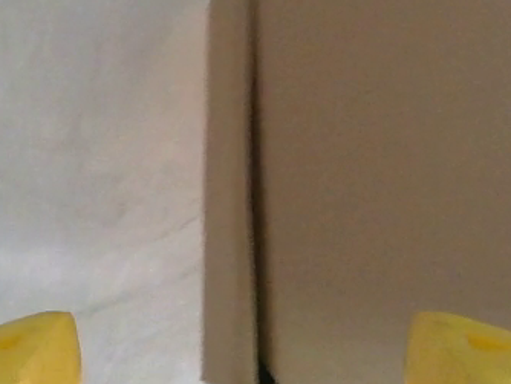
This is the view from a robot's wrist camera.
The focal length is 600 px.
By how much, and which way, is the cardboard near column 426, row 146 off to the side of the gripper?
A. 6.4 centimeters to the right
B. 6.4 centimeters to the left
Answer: A
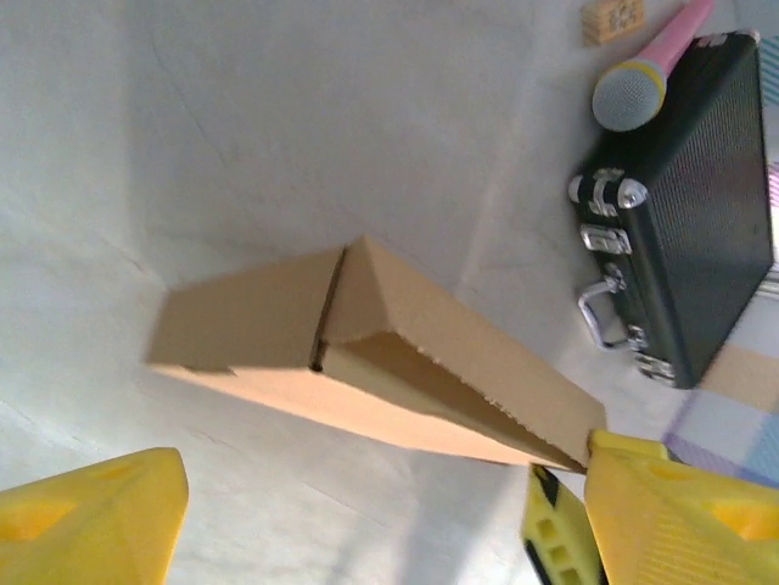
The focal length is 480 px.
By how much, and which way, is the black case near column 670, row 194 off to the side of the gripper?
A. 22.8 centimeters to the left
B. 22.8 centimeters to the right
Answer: B
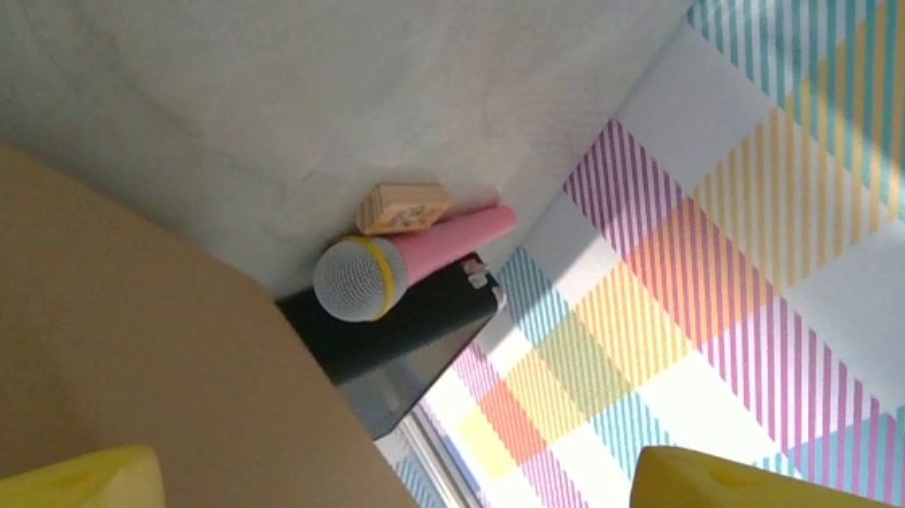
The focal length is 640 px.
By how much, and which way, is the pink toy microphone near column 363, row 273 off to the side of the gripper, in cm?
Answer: 1.7 centimeters to the left
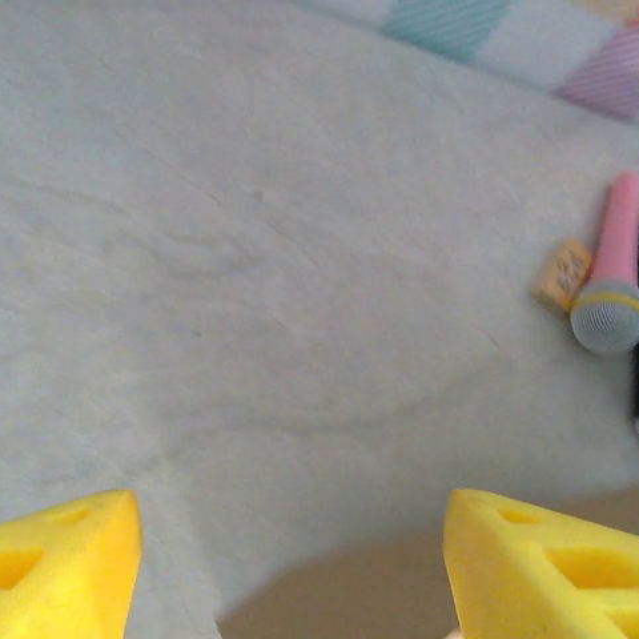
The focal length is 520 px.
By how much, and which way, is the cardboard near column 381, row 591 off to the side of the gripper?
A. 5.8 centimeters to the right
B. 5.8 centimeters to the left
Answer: A
